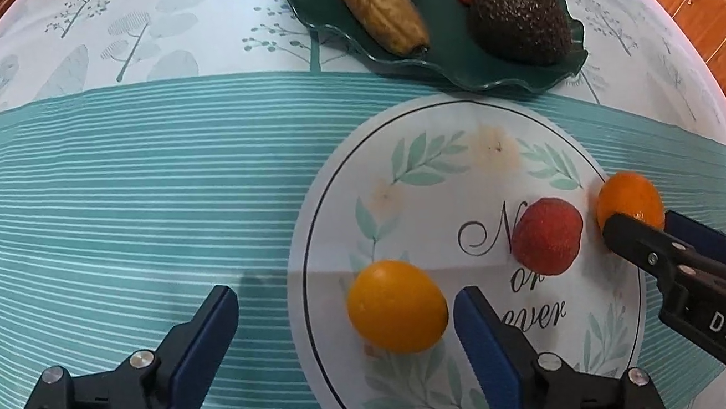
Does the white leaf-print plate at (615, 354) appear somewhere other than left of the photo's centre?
yes
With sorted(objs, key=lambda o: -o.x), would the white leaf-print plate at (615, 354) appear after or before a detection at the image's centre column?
before
